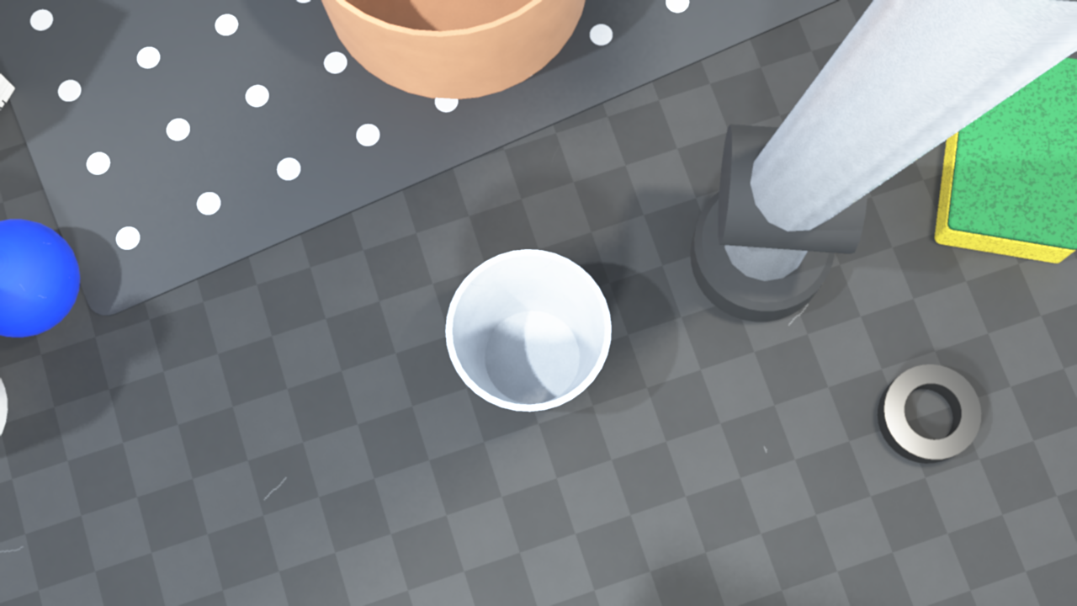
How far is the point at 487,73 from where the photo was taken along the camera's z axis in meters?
0.809

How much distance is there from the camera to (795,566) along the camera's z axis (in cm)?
77.2

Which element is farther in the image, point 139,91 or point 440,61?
point 139,91

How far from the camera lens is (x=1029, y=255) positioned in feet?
2.637

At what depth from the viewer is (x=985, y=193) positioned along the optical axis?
2.579ft

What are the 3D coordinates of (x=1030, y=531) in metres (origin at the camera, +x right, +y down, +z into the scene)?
(0.274, 0.127, 0.774)

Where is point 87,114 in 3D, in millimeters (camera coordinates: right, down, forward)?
(-275, -115, 844)

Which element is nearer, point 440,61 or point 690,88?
point 440,61

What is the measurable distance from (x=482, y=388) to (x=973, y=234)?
294 millimetres

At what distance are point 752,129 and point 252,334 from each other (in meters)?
0.319

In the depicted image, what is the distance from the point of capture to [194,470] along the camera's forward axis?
79.3cm

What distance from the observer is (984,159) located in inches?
31.14

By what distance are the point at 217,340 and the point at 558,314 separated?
20.0 centimetres

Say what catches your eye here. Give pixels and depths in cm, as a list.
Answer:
- sponge (1016, 173): 78.8 cm
- cup (528, 330): 80.4 cm

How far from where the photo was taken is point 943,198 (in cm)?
80.8

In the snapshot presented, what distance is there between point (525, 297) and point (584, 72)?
15.1cm

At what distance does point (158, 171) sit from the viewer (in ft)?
2.735
